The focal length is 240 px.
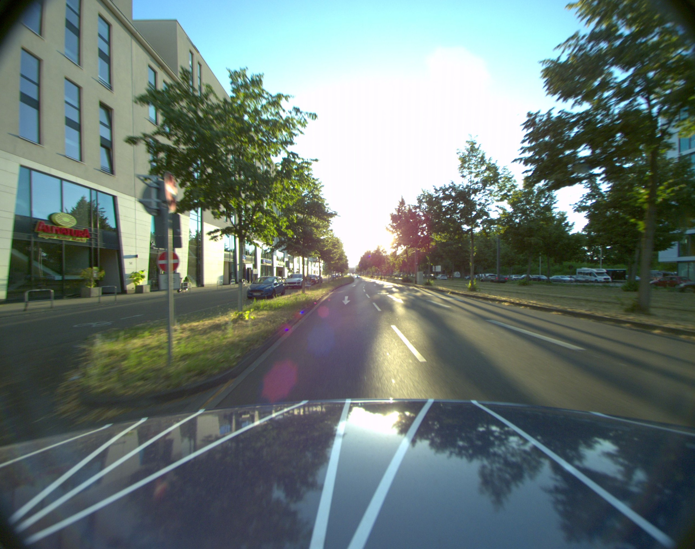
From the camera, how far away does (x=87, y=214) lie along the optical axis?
609 inches

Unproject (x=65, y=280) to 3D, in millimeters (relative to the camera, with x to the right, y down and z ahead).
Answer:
(-16365, 192, 14081)

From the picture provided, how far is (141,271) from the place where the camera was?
18430 millimetres

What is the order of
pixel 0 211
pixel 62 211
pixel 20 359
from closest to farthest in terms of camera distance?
1. pixel 20 359
2. pixel 0 211
3. pixel 62 211

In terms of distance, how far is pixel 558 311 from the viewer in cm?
881

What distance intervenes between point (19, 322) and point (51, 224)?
8.35 metres

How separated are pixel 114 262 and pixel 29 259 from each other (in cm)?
542

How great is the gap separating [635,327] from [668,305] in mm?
8391

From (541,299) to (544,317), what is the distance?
688 cm

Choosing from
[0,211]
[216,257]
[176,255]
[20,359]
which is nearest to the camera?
[20,359]

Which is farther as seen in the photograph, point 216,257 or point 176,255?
point 216,257

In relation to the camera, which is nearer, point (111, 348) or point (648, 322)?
point (111, 348)

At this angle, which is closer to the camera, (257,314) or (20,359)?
(20,359)

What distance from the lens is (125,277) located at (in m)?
17.7

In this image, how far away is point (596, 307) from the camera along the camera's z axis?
1048cm

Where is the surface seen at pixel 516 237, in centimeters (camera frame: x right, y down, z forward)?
(1801, -430, 2619)

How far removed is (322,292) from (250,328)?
40.4 feet

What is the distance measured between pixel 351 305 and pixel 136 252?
17.4 m

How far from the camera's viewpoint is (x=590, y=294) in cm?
1690

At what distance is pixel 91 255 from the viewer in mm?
15444

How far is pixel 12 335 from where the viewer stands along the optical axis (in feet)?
23.0

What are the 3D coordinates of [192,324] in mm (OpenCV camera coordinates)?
(-5389, 1634, 8410)

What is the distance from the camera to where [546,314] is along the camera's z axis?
9.01m
